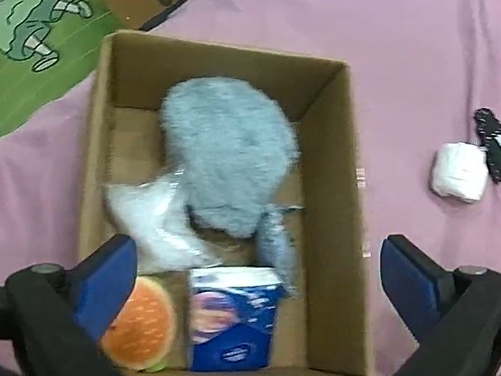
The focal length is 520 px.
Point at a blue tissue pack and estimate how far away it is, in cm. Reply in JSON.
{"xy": [232, 302], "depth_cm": 28.9}
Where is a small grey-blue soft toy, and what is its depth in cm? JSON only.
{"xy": [229, 134], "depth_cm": 30.7}
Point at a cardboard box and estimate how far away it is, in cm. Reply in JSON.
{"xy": [322, 337], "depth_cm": 31.8}
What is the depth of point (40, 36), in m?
0.901
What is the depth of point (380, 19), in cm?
48.4
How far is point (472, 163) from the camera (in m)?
0.401
